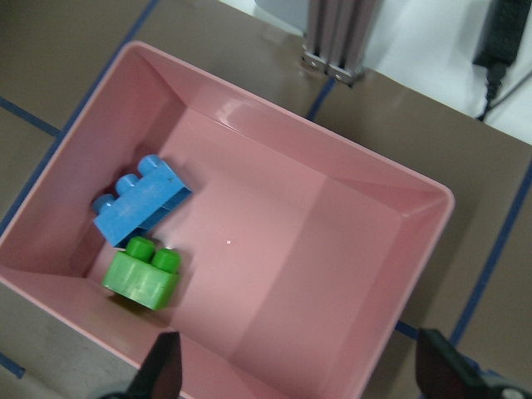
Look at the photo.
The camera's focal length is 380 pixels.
> Would the light-blue block at pixel 137,204 have a smaller row number than the green block at pixel 143,278 in an image array where row 0 is the top?
Yes
> Say the light-blue block at pixel 137,204 is blown leftward. Does it drift toward the middle or the edge of the image?
The edge
> If the image is read out row by row starting from the top, is the light-blue block at pixel 137,204 reached before the green block at pixel 143,278?
Yes
